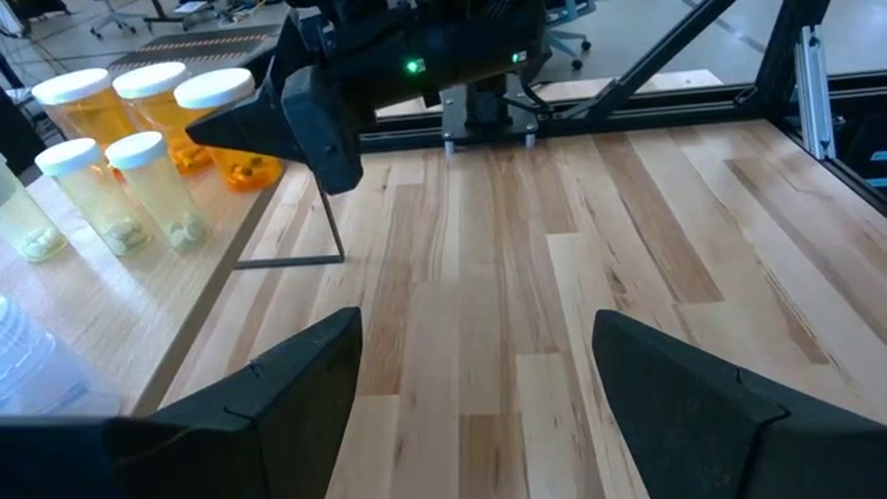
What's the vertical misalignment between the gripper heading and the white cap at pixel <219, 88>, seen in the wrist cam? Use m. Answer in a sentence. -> Go 0.057 m up.
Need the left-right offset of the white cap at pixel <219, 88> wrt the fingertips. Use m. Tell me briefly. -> 0.139 m left, approximately.
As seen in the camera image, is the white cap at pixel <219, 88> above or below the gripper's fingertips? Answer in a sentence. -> In the camera image, the white cap at pixel <219, 88> is above the gripper's fingertips.
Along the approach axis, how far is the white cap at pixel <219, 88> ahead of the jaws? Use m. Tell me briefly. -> Around 0.172 m forward.
